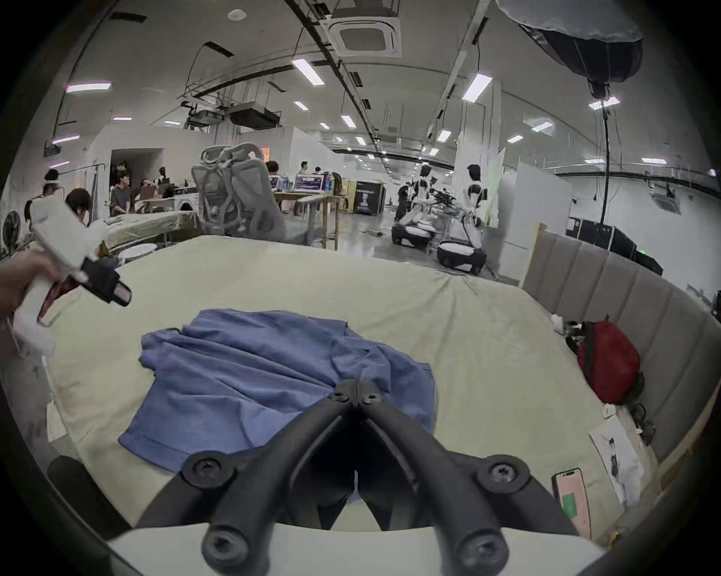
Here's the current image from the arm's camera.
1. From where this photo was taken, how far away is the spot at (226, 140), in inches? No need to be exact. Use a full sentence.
From the viewpoint of this photo, the spot at (226, 140) is 205 in away.
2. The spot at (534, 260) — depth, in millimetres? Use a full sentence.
Along the camera's viewing axis, the spot at (534, 260) is 869 mm out.
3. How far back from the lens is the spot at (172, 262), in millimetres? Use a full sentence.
In camera coordinates, the spot at (172, 262) has a depth of 696 mm.
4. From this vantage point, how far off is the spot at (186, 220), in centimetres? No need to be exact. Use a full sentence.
The distance between the lens and the spot at (186, 220) is 164 cm.
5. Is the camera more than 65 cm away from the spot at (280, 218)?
yes
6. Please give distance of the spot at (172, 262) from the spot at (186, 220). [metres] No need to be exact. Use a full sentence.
Measured in 3D, the distance from the spot at (172, 262) to the spot at (186, 220) is 1.46 m.
